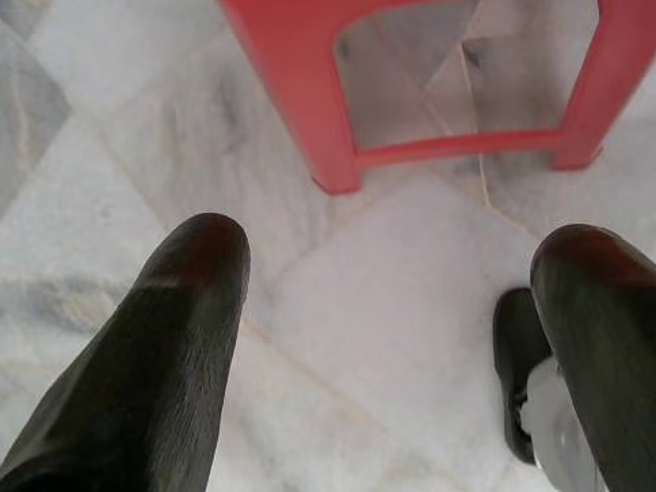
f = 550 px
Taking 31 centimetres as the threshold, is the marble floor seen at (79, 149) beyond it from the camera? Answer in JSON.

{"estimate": true}

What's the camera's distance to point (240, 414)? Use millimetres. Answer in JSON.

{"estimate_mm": 698}

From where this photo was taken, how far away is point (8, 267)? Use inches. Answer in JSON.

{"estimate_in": 30.9}

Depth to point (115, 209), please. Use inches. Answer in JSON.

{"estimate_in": 29.7}

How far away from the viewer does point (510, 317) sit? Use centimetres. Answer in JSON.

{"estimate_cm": 61.3}

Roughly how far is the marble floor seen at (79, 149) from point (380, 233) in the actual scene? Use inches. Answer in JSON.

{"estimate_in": 17.2}

